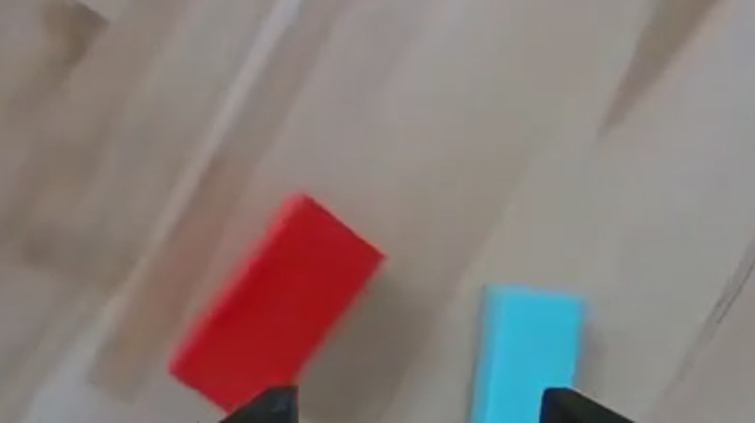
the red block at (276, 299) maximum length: 6 cm
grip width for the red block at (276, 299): 3 cm
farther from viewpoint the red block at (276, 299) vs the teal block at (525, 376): the teal block
